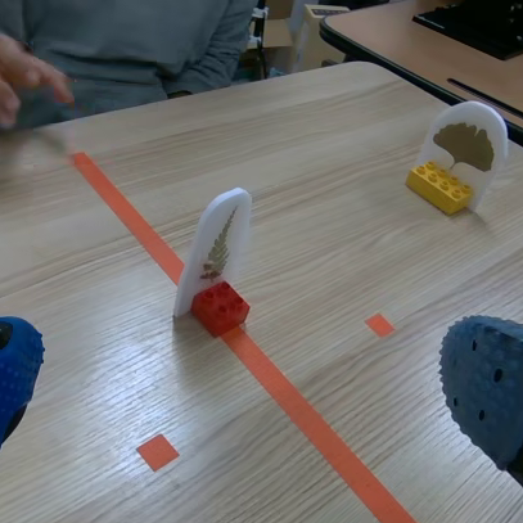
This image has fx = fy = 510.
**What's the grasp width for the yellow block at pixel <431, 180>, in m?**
0.038

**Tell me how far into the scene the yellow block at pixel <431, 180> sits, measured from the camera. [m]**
0.524

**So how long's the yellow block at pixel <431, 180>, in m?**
0.067

